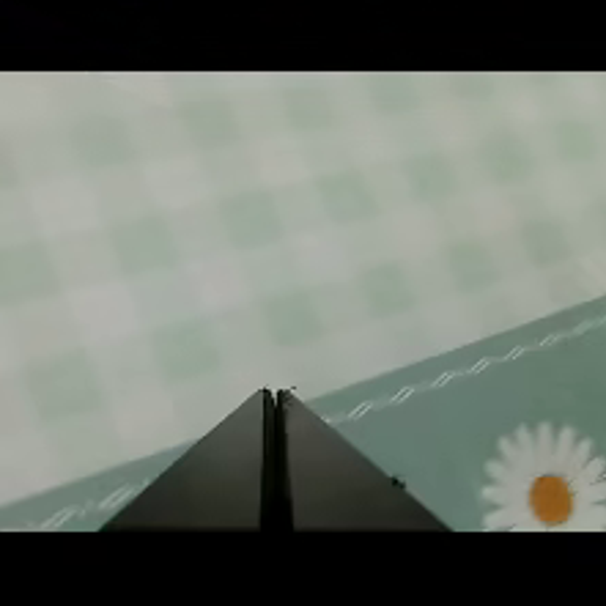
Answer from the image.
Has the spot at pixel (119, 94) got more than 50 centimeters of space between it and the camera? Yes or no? No
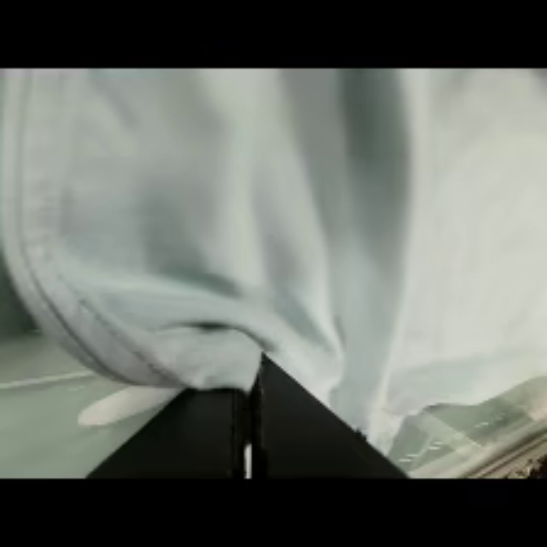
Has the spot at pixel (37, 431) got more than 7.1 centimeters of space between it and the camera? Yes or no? Yes
